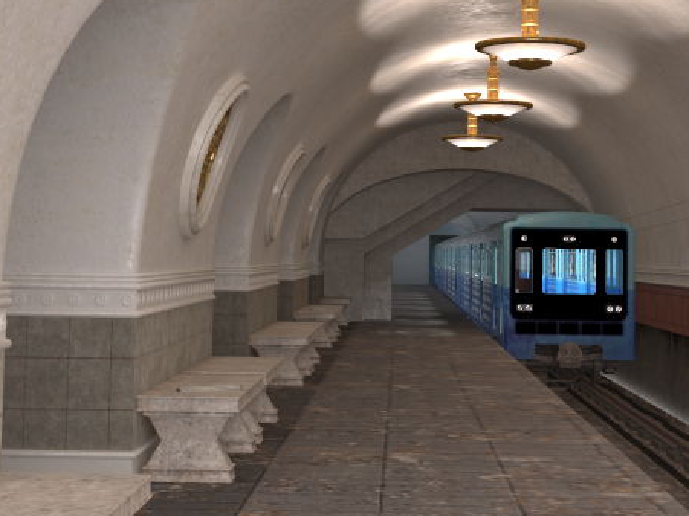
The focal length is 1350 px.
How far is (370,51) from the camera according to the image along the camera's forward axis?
14.3m

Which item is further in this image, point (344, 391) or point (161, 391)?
point (344, 391)

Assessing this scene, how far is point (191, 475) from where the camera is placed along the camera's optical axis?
8172mm

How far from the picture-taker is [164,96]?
7849 mm

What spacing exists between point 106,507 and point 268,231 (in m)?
10.8

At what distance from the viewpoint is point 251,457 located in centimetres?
920

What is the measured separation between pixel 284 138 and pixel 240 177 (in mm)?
626

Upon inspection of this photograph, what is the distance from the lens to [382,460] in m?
9.13

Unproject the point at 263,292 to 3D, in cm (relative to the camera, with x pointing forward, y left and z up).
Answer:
(1566, 93, -39)

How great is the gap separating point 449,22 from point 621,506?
8.14 metres

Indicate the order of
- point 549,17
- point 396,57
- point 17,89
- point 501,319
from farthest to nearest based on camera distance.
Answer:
point 501,319
point 396,57
point 549,17
point 17,89

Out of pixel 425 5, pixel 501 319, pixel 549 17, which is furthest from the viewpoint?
pixel 501 319

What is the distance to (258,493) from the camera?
7814 millimetres

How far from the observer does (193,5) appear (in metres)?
7.34

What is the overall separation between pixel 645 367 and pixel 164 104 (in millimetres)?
16200

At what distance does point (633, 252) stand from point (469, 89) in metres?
3.85

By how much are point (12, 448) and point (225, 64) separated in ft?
9.16

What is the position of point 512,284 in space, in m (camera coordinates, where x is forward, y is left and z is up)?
(22.12, -2.74, -0.43)

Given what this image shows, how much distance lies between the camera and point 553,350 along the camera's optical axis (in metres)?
22.8

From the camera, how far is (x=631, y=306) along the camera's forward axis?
22.1m

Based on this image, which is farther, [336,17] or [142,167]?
[336,17]

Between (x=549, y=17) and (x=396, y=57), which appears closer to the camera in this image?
(x=549, y=17)

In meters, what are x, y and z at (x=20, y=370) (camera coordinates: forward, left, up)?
(8.12, 1.90, -0.65)
